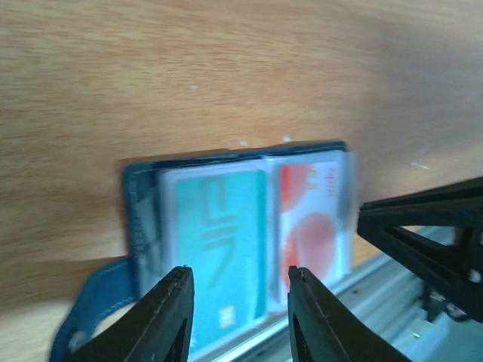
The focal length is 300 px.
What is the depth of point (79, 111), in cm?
11.3
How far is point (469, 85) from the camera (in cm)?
37.0
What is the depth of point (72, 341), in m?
0.109
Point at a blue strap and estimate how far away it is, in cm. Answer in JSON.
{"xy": [108, 290], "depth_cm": 12.4}
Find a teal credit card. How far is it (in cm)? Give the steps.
Pixel: (215, 209)
Edge pixels: (215, 166), (215, 347)
Size in pixels = 347 - 166 = 181 px
True size ≈ 9.2 cm
Depth = focal length · true size / size in pixels = 300 · 9.2 / 181 = 15.2 cm
